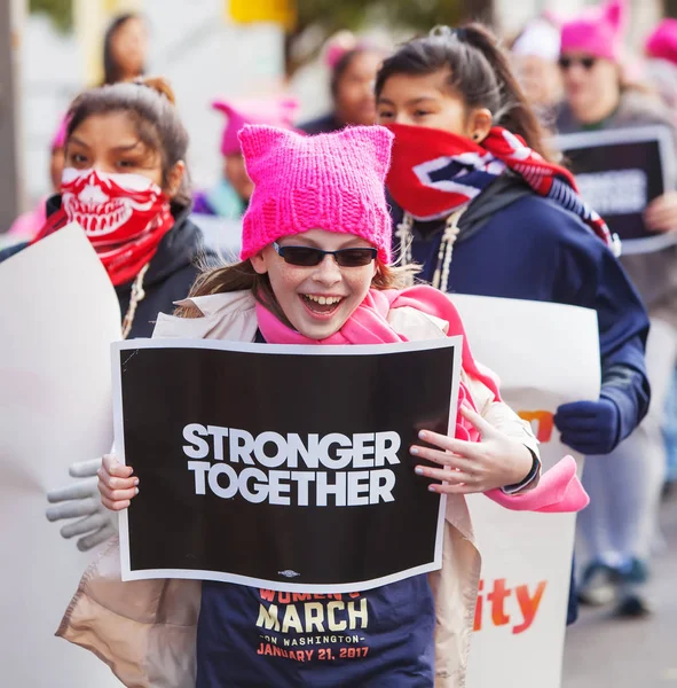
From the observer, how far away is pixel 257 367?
254 centimetres

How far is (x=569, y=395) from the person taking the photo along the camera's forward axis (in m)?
3.39

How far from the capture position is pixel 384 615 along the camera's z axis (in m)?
2.58

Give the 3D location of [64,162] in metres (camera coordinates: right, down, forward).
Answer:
(-0.75, -0.50, 3.76)

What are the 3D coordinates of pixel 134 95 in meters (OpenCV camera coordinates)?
(-0.56, -0.68, 3.74)

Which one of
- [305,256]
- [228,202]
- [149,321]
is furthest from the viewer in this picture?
[228,202]

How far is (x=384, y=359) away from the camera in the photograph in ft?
8.30

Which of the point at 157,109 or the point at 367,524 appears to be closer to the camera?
the point at 367,524

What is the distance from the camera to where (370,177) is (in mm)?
2584

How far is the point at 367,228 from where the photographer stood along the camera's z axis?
253 centimetres

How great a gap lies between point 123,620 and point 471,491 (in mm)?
751

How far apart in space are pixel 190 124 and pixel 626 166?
1139cm

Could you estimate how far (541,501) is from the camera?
2668 mm

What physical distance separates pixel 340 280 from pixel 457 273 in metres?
1.08

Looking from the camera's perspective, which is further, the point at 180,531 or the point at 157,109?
the point at 157,109

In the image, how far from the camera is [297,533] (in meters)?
2.57

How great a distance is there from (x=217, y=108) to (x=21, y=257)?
412cm

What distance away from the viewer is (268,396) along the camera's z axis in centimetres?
253

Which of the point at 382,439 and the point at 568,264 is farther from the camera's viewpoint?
the point at 568,264

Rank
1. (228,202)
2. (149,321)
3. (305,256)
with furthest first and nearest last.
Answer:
(228,202), (149,321), (305,256)

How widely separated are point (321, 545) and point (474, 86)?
157 centimetres

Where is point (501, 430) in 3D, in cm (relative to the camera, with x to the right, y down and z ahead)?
(31, 17, 262)

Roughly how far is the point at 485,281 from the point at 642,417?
21.4 inches
